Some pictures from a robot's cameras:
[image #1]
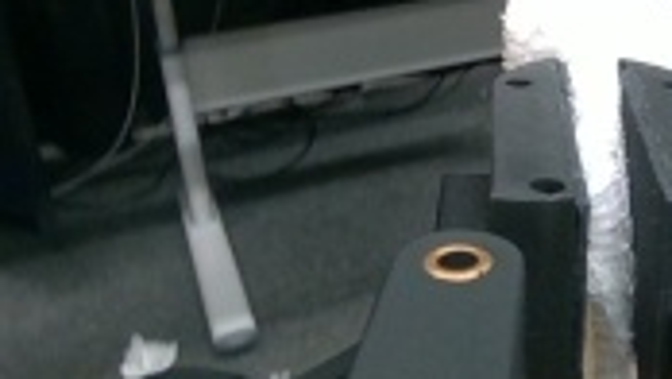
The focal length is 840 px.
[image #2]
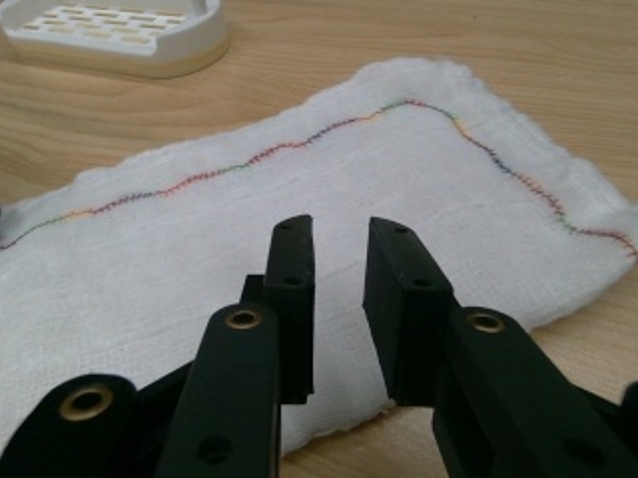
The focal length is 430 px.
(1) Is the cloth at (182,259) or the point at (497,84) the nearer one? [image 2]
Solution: The cloth at (182,259)
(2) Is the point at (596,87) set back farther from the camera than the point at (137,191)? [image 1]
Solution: No
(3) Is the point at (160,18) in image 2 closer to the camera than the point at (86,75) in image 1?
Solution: Yes
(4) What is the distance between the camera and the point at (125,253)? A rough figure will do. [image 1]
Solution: 6ft
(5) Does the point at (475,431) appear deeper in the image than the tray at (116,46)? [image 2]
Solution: No
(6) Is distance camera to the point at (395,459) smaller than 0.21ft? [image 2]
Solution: No
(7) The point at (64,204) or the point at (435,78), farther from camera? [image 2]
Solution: The point at (435,78)
